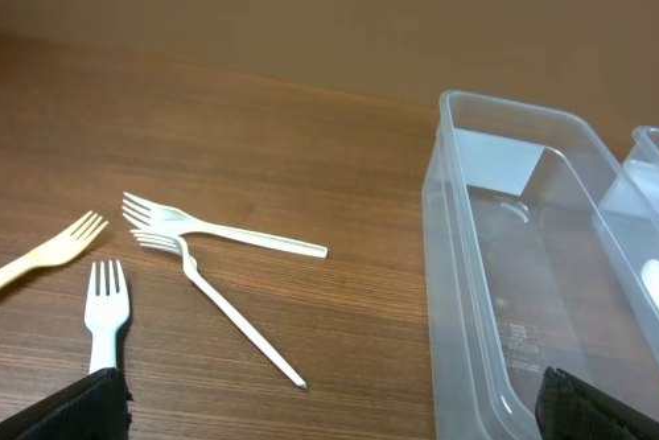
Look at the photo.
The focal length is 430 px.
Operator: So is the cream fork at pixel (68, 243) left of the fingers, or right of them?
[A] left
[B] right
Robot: [A] left
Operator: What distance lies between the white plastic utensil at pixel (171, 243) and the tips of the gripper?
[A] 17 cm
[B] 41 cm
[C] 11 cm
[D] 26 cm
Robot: [D] 26 cm
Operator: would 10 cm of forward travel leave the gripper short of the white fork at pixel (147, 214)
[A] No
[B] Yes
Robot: [B] Yes
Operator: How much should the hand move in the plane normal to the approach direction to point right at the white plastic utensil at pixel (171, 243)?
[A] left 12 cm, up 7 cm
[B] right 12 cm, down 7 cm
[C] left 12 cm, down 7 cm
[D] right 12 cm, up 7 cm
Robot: [C] left 12 cm, down 7 cm
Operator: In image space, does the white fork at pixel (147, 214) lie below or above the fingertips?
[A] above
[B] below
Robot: [A] above
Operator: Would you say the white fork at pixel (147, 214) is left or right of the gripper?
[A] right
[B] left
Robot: [B] left
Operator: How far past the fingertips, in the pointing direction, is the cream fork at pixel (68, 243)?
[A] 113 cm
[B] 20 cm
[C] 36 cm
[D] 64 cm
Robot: [B] 20 cm
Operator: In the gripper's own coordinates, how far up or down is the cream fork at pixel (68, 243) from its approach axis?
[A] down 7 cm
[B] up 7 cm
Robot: [A] down 7 cm
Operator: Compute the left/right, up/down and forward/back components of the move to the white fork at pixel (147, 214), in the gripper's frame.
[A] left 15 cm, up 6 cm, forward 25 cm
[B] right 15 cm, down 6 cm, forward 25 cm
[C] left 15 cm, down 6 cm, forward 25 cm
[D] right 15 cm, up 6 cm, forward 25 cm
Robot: [C] left 15 cm, down 6 cm, forward 25 cm
